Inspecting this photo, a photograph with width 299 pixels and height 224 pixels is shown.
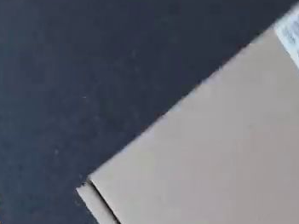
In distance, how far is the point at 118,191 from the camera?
182 mm

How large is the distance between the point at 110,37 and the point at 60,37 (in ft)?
0.108

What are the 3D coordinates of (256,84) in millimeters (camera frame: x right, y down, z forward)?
(41, -11, 178)

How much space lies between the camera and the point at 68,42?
0.959ft

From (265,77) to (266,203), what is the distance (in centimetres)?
4.9

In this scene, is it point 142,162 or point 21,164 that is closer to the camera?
point 142,162

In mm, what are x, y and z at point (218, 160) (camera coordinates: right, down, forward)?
(26, 18, 178)

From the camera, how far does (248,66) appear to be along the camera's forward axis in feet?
0.588

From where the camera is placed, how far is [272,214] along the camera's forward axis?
174mm

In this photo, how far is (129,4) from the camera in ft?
0.951

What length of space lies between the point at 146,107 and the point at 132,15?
59 mm

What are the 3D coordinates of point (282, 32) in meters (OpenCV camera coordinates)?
(0.052, -0.032, 0.178)

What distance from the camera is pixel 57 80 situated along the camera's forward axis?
0.289 metres

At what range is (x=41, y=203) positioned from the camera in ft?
0.913

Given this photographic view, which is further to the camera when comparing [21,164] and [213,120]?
[21,164]

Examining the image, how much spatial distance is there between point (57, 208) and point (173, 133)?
4.99 inches

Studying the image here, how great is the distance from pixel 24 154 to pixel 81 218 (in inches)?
2.13

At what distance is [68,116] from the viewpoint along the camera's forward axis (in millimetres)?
285

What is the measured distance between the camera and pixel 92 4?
0.294 m

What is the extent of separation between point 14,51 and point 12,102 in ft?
0.112
